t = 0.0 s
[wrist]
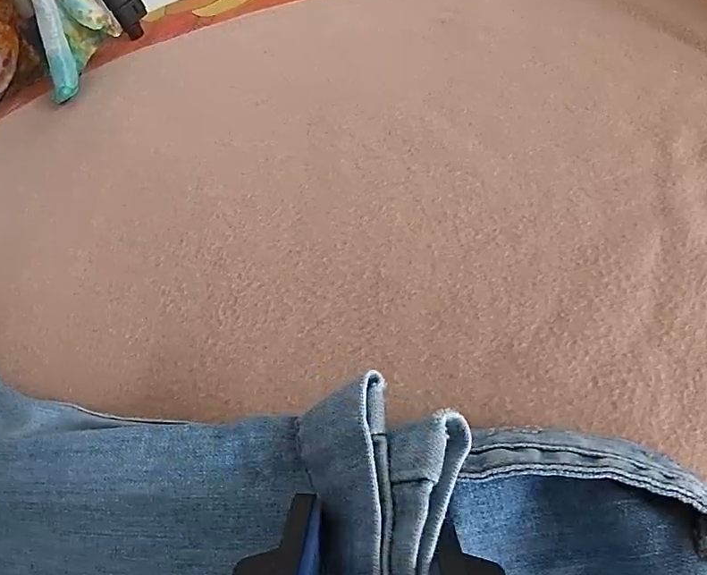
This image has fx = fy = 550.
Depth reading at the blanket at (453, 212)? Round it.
about 20 cm
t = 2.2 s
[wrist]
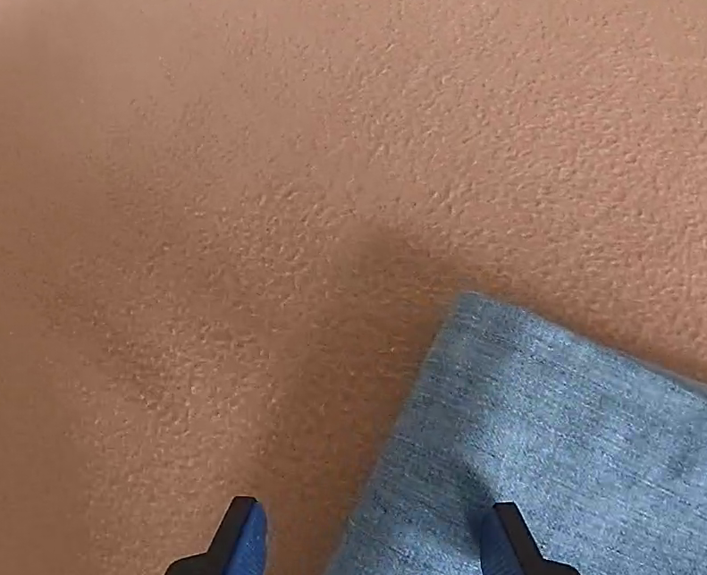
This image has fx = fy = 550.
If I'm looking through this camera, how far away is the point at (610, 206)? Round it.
about 16 cm
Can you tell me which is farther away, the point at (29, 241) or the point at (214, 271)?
the point at (29, 241)
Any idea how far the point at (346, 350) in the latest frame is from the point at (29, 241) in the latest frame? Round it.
about 15 cm
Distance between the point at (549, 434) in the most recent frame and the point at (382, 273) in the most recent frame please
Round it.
about 7 cm
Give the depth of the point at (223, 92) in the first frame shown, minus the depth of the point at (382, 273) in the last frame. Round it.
13 cm
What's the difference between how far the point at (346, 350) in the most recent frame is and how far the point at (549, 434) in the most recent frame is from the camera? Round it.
about 3 cm
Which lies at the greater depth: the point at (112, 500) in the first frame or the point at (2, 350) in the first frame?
the point at (2, 350) in the first frame
